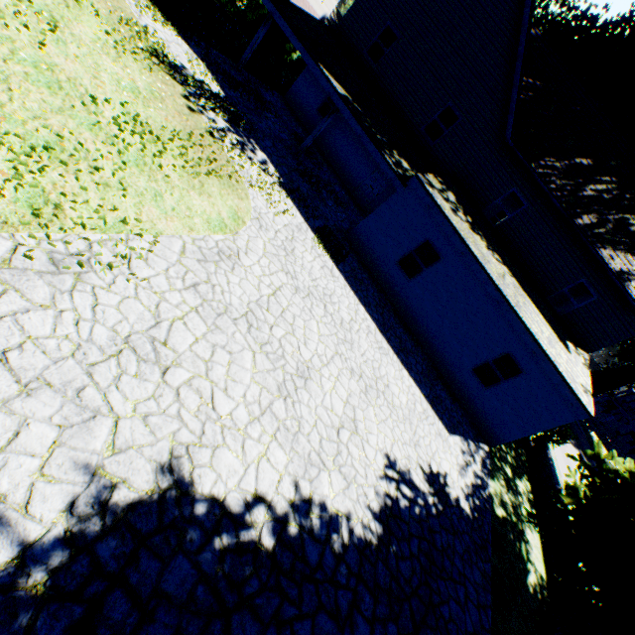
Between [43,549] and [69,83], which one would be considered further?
[69,83]

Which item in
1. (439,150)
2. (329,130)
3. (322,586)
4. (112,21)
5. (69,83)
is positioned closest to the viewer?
(322,586)

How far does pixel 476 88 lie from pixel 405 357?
41.9ft

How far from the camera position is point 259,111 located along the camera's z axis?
44.9 ft

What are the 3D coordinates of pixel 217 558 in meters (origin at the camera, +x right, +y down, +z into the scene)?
(-1.16, 2.80, 3.69)

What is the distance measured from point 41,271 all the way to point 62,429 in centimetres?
202

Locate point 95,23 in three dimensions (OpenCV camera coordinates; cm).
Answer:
(-555, -736, 795)

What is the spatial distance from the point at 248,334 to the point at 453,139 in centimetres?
1478

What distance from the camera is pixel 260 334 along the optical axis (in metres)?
6.23

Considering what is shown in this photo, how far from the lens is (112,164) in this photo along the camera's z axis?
5805 mm

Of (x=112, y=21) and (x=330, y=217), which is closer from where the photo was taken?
(x=112, y=21)

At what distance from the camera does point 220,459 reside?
14.2 feet

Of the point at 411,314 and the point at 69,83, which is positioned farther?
the point at 411,314

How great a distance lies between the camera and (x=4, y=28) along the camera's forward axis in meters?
5.66

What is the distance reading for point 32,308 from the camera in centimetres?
368

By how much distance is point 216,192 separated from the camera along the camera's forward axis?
7820 millimetres

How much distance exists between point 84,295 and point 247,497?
3.47m

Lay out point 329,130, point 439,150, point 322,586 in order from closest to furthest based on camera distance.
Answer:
point 322,586 → point 439,150 → point 329,130

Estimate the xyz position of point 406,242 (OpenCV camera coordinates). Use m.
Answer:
(3.42, -2.88, 12.22)

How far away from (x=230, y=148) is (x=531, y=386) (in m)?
12.9

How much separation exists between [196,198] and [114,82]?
326 cm

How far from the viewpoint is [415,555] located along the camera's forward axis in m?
6.09

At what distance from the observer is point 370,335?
9.80 metres
